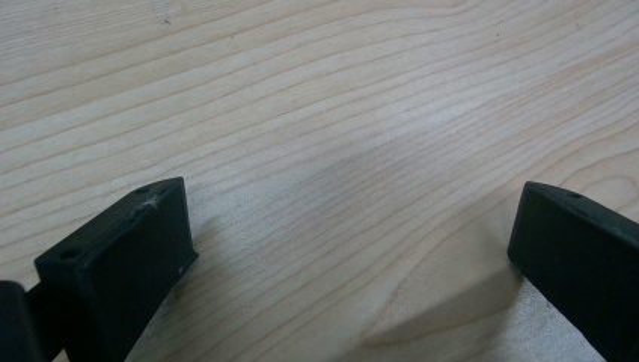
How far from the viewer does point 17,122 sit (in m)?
0.12

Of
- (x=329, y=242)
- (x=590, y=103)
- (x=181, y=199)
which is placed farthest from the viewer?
(x=590, y=103)

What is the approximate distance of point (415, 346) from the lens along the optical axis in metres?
0.09

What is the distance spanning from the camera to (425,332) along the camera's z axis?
0.302ft

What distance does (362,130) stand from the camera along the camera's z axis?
11.6 cm

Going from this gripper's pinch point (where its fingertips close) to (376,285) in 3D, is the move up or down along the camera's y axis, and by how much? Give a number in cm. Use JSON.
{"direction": "down", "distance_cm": 2.5}

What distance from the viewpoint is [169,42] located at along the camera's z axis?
0.13 m

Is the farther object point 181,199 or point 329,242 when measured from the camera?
point 329,242

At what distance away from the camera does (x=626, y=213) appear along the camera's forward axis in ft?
0.35

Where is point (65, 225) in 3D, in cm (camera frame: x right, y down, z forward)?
(-7.9, 1.4, 10.1)

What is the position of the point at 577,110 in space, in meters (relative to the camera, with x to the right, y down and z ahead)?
(0.096, -0.026, 0.120)

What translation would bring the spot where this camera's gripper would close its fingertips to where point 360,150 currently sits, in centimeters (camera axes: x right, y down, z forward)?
(0.4, -1.7, 0.1)

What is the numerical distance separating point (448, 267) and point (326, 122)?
0.205 feet

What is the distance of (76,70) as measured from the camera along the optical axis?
0.413 feet

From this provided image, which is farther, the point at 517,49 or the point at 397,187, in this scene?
the point at 517,49

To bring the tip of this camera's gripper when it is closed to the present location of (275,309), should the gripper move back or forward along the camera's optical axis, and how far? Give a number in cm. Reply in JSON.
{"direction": "back", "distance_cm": 1.9}

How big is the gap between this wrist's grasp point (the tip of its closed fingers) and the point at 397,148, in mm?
24

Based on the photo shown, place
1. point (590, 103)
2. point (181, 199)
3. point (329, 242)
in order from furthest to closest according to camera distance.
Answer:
1. point (590, 103)
2. point (329, 242)
3. point (181, 199)

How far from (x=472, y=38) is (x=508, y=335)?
112mm

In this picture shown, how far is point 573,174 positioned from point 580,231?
56 millimetres

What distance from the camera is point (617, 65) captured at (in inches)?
5.08

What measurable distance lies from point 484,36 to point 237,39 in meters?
0.10

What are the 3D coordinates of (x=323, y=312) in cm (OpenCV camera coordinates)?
(0.2, 3.8, 9.3)

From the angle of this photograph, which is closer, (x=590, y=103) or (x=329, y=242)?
(x=329, y=242)

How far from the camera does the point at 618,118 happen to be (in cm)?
11.8

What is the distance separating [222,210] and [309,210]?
28mm
